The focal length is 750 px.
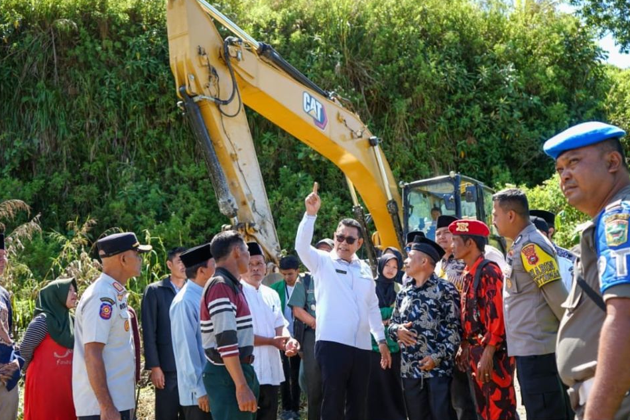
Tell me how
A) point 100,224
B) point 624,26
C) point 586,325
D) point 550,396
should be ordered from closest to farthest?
point 586,325 < point 550,396 < point 100,224 < point 624,26

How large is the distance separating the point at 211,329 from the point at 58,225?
10.2 m

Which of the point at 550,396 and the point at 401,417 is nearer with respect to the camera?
the point at 550,396

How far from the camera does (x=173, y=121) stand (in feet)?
49.2

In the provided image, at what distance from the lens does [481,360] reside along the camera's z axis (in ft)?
16.4

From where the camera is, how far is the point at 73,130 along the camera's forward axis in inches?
582

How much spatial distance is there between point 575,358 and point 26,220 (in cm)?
1275

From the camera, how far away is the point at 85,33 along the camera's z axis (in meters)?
15.0

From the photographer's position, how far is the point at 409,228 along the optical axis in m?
9.37

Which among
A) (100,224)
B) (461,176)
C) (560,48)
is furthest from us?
(560,48)

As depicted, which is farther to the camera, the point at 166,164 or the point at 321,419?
the point at 166,164

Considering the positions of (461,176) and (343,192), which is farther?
(343,192)

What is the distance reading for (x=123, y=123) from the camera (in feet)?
49.0

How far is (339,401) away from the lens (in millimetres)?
5787

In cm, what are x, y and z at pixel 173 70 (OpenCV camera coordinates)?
(-137, -135, 730)

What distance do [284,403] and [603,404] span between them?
572 cm

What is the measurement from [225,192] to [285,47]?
9.03m

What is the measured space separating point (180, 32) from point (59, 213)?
8.04 metres

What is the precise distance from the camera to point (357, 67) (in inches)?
619

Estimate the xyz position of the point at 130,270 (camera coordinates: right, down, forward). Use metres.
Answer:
(-1.23, 0.41, 5.05)

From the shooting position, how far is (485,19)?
16.9 meters

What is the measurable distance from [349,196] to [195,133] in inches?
310

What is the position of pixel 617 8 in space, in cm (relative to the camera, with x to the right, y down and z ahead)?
(839, -557, 2059)
